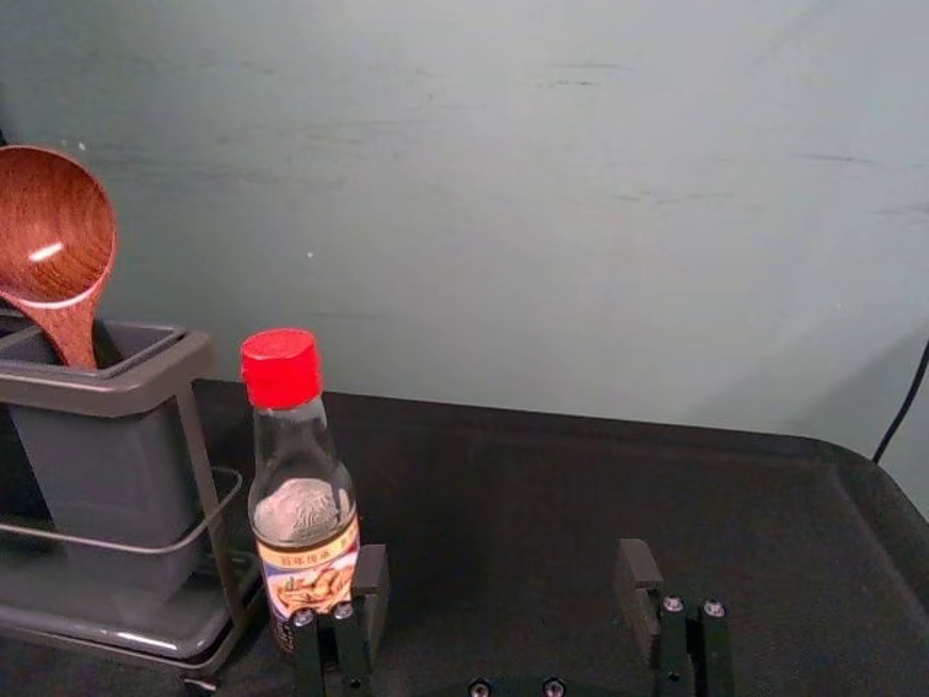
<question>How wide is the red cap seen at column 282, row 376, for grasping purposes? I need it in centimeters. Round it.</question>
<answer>3 cm</answer>
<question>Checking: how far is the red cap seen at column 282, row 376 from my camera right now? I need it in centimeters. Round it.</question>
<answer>23 cm</answer>
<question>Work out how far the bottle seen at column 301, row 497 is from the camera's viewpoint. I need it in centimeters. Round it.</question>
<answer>25 cm</answer>
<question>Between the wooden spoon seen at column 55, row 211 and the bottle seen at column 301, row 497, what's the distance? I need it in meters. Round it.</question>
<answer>0.17 m</answer>
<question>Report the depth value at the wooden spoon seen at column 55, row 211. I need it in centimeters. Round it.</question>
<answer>25 cm</answer>
